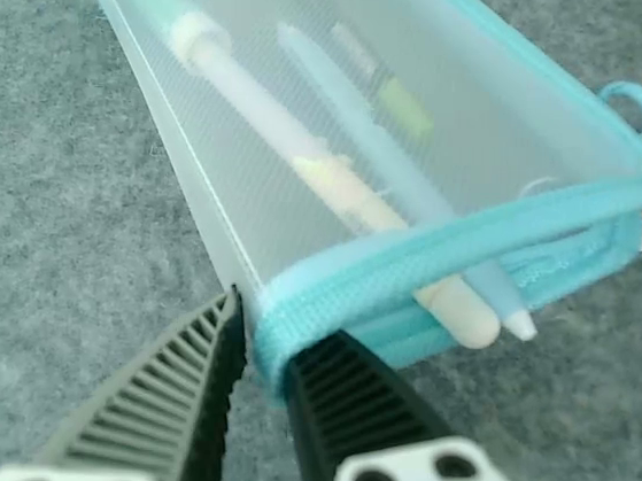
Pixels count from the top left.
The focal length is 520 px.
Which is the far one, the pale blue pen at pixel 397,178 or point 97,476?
the pale blue pen at pixel 397,178
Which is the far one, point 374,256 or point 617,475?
point 617,475
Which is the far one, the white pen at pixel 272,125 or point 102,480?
the white pen at pixel 272,125
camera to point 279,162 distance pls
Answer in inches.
5.8 in
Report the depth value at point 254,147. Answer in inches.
5.9 in
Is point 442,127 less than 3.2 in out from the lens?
no
